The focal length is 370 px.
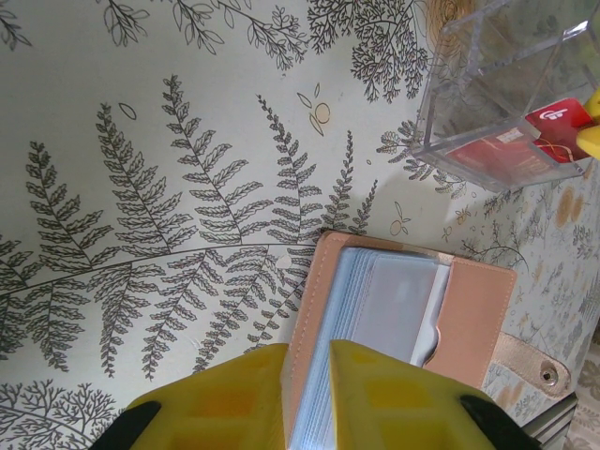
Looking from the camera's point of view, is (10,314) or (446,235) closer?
(10,314)

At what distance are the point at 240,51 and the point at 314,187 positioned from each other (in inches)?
2.17

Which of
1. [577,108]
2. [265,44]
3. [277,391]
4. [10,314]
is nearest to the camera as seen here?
[277,391]

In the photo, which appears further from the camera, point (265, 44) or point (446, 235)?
point (446, 235)

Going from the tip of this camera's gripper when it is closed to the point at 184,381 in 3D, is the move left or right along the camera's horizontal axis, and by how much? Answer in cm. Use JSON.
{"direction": "left", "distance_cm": 2.5}

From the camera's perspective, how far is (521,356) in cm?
22.6

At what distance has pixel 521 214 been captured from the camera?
280 millimetres

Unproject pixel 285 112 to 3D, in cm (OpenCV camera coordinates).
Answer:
(-0.6, -3.9, 12.6)

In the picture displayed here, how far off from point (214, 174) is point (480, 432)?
95 mm

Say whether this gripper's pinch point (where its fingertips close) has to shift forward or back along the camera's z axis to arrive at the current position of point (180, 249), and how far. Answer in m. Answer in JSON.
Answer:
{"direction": "forward", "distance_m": 0.020}

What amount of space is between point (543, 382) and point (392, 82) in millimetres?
191

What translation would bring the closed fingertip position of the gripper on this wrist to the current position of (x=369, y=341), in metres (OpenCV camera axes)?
(0.028, 0.018, 0.071)

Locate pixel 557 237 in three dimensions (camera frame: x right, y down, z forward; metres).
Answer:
(0.246, 0.012, 0.350)

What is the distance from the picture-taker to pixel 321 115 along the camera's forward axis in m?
0.14

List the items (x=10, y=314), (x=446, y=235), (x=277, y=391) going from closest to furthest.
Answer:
1. (x=277, y=391)
2. (x=10, y=314)
3. (x=446, y=235)

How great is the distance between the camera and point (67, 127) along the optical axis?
88mm

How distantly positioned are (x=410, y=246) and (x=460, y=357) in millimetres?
86

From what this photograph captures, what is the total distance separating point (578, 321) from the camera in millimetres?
495

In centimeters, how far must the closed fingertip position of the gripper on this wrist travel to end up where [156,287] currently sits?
5.3

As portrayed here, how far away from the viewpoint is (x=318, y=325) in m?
0.15

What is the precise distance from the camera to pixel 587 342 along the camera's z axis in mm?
572

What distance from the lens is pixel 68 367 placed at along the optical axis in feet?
0.33

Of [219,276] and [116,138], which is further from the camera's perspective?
[219,276]

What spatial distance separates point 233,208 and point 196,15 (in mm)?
58

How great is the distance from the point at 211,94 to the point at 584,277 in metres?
0.53

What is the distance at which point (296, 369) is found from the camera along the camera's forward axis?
0.496ft

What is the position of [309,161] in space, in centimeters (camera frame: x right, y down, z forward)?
(0.2, -2.4, 13.8)
